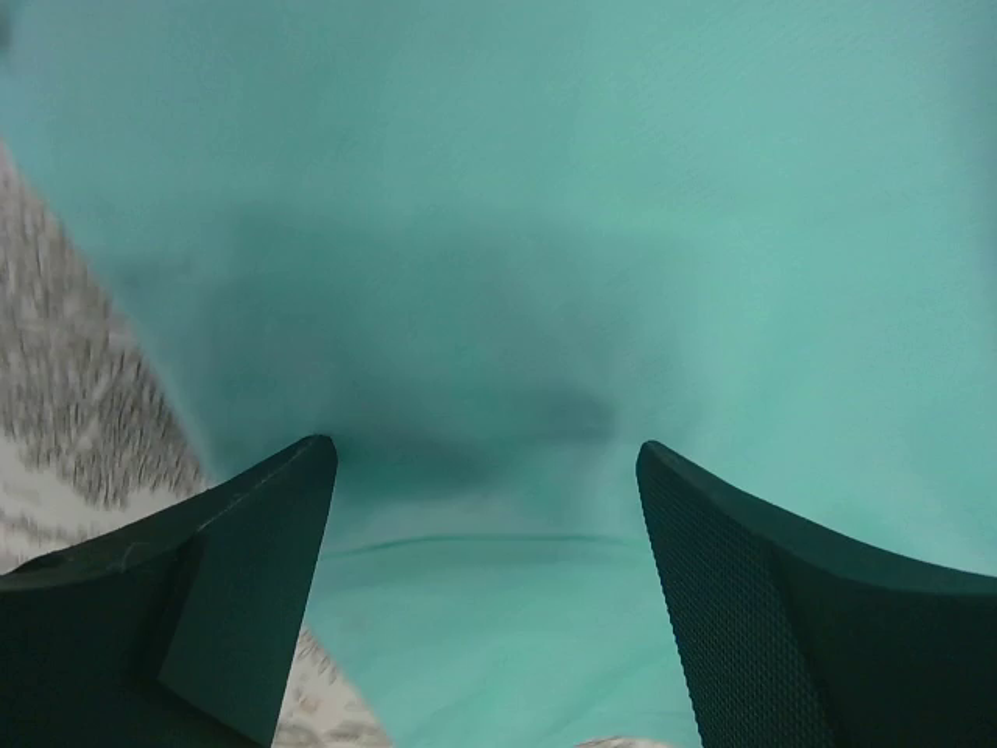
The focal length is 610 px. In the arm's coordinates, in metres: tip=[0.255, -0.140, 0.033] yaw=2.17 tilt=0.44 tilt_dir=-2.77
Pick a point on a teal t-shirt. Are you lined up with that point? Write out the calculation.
Teal t-shirt: at (546, 187)
Where the gripper would land: (474, 413)
Error right in the picture: about 0.017 m
Error up in the picture: about 0.060 m
Picture right, in the arm's axes = (cos(yaw), sin(yaw)) = (cos(2.17), sin(2.17)) = (-0.564, 0.826)
Picture up, in the arm's axes = (-sin(yaw), cos(yaw)) = (-0.826, -0.564)
Move = error right * picture right + error up * picture up = 0.017 * (-0.564, 0.826) + 0.060 * (-0.826, -0.564) = (-0.059, -0.020) m
Target = tip + move = (0.255, -0.140) + (-0.059, -0.020) = (0.196, -0.160) m
Distance to move = sqrt((-0.059)^2 + (-0.020)^2) = 0.062 m
Lined up (within 0.02 m)? 0.062 >= 0.02, so no
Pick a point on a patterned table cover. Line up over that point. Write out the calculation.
Patterned table cover: at (63, 405)
Where the gripper would land: (474, 413)
Error right in the picture: about -0.107 m
Error up in the picture: about 0.006 m
Picture right, in the arm's axes = (cos(yaw), sin(yaw)) = (cos(2.17), sin(2.17)) = (-0.564, 0.826)
Picture up, in the arm's axes = (-sin(yaw), cos(yaw)) = (-0.826, -0.564)
Move = error right * picture right + error up * picture up = -0.107 * (-0.564, 0.826) + 0.006 * (-0.826, -0.564) = (0.055, -0.092) m
Target = tip + move = (0.255, -0.140) + (0.055, -0.092) = (0.310, -0.232) m
Distance to move = sqrt(0.055^2 + (-0.092)^2) = 0.107 m
Lined up before moving (within 0.02 m)? 0.107 >= 0.02, so no
